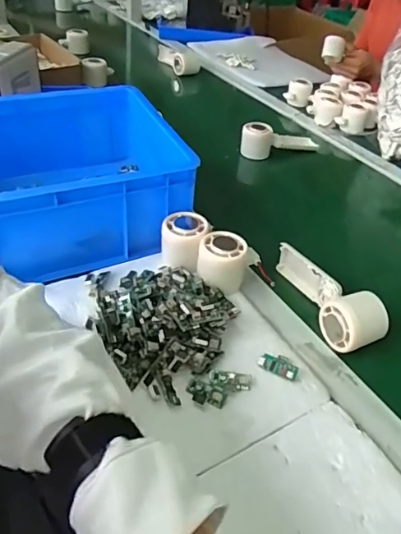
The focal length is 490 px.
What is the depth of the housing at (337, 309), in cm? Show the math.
Edges: (281, 243), (356, 350)
Real size ≈ 15.7 cm
Apparent size = √((356 − 281)² + (350 − 243)²) = 131 px
Depth = focal length × real size ÷ apparent size = 490 × 15.7 ÷ 131 = 58.7 cm
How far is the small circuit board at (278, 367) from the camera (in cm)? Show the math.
Edges: (258, 358), (298, 375)
Real size ≈ 4.2 cm
Apparent size = √((298 − 258)² + (375 − 358)²) = 43 px
Depth = focal length × real size ÷ apparent size = 490 × 4.2 ÷ 43 = 47.9 cm
